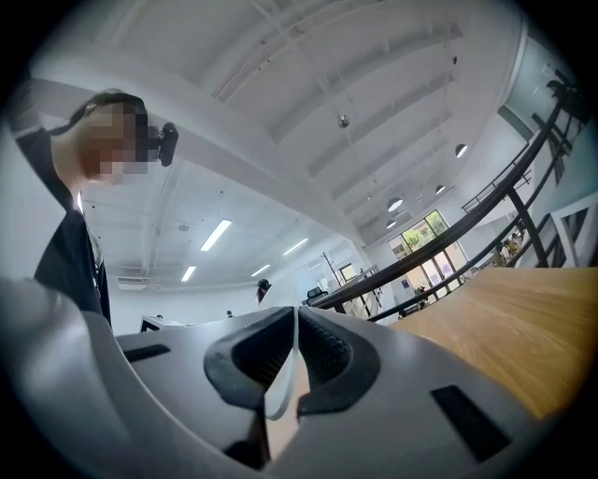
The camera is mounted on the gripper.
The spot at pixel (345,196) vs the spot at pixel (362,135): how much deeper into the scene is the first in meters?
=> 1.94
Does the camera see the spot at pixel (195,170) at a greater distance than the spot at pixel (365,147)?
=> No.
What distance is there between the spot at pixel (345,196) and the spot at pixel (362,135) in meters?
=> 2.21
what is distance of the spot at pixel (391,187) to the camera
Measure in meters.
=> 5.25
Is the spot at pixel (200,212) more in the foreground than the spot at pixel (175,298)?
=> Yes.
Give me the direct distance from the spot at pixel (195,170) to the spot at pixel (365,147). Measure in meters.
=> 4.14
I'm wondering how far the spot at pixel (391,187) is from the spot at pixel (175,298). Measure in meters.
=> 10.01
